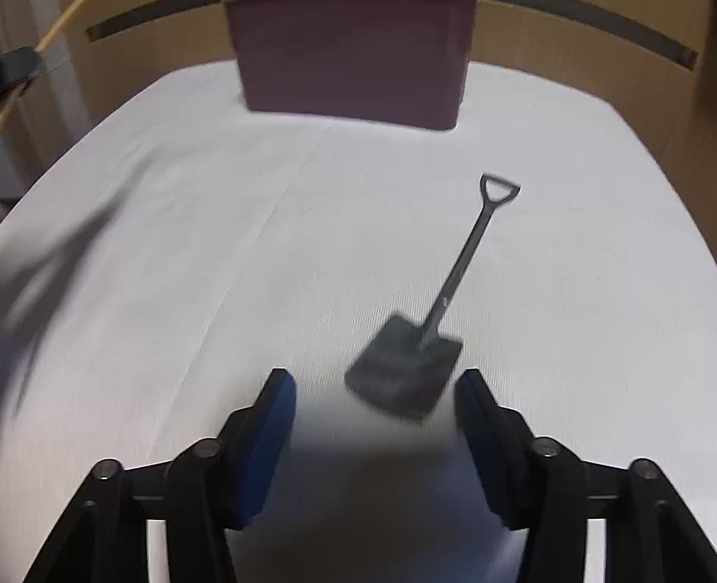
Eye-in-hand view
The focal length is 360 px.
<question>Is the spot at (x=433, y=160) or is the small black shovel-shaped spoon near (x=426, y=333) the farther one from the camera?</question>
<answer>The spot at (x=433, y=160).</answer>
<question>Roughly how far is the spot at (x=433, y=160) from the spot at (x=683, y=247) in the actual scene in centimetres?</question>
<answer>Roughly 17.7cm.</answer>
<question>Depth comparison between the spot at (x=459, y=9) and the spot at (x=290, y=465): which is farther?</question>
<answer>The spot at (x=459, y=9).</answer>
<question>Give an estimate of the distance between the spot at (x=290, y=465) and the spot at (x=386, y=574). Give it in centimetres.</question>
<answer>Roughly 4.7cm.</answer>
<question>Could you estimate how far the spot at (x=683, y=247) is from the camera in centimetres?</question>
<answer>Roughly 16.0cm.</answer>
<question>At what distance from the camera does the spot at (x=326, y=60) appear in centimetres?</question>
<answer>Roughly 21.2cm.</answer>
